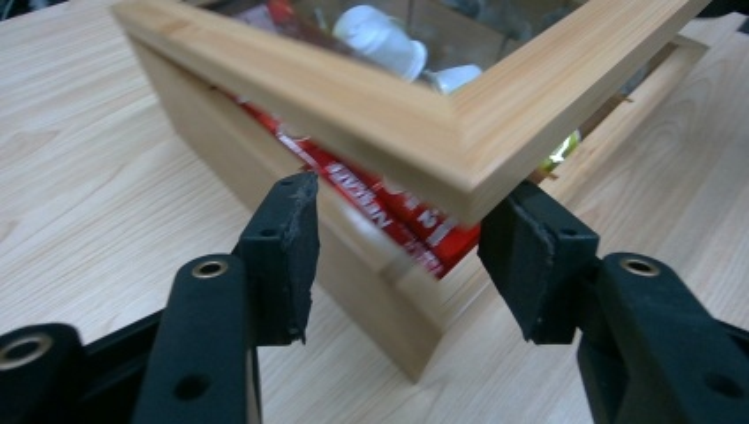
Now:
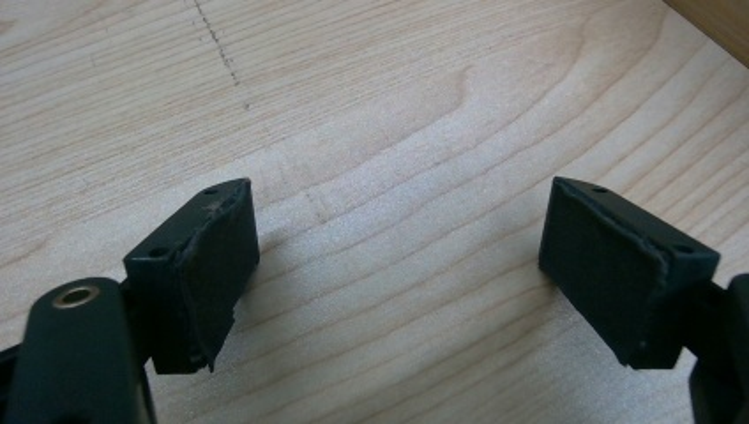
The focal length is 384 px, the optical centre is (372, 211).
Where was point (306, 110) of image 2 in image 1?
out of view
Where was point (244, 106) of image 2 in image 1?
out of view
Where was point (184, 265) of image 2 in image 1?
on the gripper
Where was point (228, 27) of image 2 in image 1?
out of view
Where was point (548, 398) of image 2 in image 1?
out of view
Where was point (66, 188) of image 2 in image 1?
out of view
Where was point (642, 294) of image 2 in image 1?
on the gripper
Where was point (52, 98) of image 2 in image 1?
out of view
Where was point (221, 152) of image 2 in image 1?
out of view
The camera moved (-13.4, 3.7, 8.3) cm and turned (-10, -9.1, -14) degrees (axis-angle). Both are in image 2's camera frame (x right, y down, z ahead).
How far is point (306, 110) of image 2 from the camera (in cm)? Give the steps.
Match in image 1: out of view, so can't triangulate
Depth by eye ≈ 12.1 cm
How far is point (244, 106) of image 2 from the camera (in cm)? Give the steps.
Match in image 1: out of view, so can't triangulate
Depth by eye ≈ 12.1 cm
